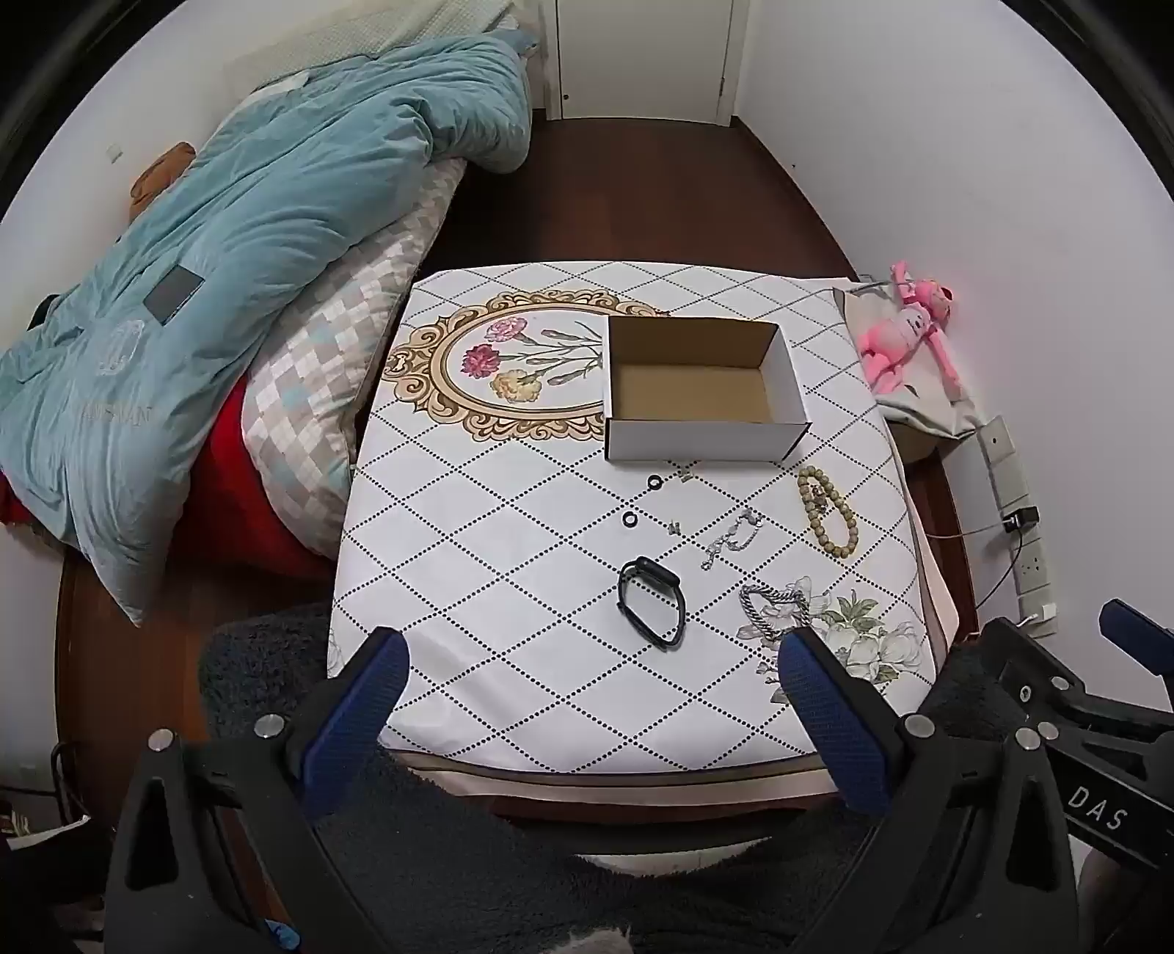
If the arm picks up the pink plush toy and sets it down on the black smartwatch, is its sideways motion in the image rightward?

No

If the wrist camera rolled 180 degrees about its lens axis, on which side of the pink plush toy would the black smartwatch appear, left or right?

Right

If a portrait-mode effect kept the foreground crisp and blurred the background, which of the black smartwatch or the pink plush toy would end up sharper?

The black smartwatch

